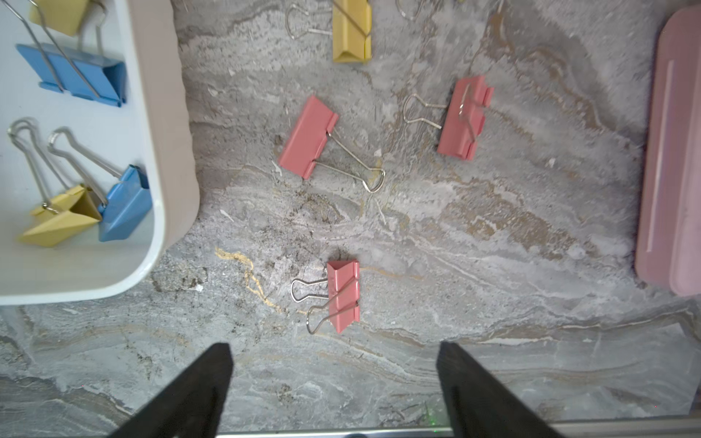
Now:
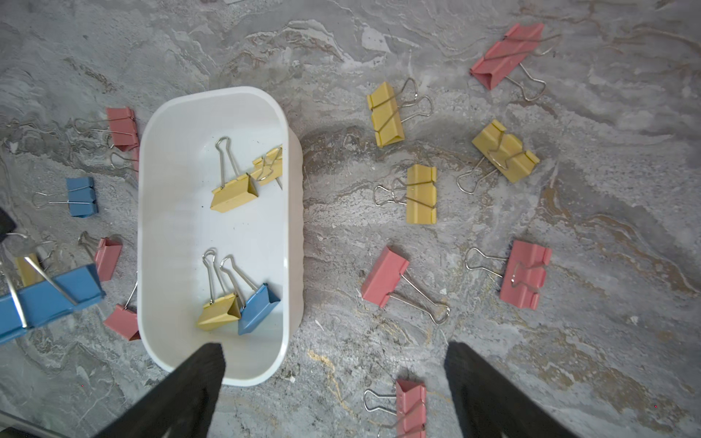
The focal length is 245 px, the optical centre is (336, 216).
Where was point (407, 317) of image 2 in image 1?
[337, 189]
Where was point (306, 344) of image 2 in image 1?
[211, 242]
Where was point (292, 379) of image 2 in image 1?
[199, 287]
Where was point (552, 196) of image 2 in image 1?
[499, 24]
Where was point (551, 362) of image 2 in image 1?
[478, 215]
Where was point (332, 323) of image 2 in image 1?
[243, 210]
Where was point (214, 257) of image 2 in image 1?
[32, 134]
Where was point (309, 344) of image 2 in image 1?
[216, 242]
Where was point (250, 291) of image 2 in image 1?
[111, 181]
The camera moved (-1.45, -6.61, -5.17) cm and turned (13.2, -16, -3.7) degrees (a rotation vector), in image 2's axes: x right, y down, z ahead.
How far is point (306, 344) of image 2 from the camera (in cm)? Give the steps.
In image 1: (211, 242)
Lens distortion: small, but non-square pixels can throw off triangulation
Estimated depth ≈ 26.7 cm
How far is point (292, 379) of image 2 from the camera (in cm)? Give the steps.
In image 1: (199, 287)
Lens distortion: small, but non-square pixels can throw off triangulation
Estimated depth ≈ 26.9 cm
